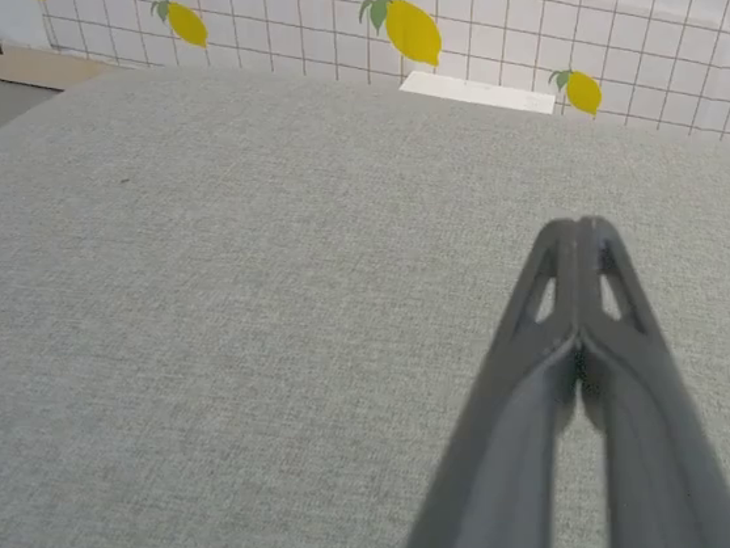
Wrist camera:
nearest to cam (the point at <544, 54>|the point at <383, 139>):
point at <383, 139>
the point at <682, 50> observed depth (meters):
0.798
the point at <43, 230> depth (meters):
0.342
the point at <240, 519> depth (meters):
0.219
